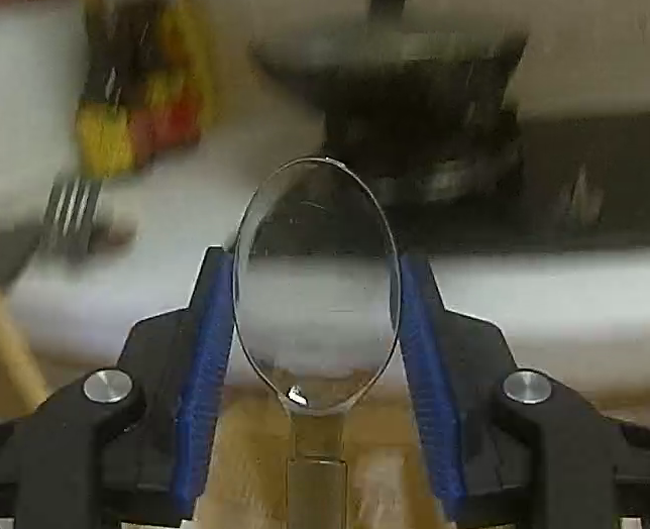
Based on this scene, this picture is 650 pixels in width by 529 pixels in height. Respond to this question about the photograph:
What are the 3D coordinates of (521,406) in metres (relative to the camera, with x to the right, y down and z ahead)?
(0.026, 0.020, 0.080)

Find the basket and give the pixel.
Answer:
(403, 485)

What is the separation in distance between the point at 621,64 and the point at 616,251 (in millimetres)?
507

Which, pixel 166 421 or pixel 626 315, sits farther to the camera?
pixel 626 315

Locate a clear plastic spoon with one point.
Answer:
[317, 303]

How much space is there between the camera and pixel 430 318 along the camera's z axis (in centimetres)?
10.3

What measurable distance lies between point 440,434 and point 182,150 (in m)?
0.870

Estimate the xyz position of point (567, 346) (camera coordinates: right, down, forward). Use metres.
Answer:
(0.157, 0.060, 0.386)

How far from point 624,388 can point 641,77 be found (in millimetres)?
609

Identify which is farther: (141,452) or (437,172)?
(437,172)

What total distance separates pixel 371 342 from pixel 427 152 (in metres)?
0.563

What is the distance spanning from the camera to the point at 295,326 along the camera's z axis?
11.9 cm

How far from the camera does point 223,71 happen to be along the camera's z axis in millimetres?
1000

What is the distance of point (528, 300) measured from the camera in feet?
1.375

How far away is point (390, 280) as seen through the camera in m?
0.119

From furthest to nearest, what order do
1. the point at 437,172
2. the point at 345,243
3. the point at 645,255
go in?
the point at 437,172 > the point at 645,255 > the point at 345,243

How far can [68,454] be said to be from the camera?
0.071 meters

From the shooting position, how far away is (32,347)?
569 millimetres

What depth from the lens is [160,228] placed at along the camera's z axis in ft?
2.105
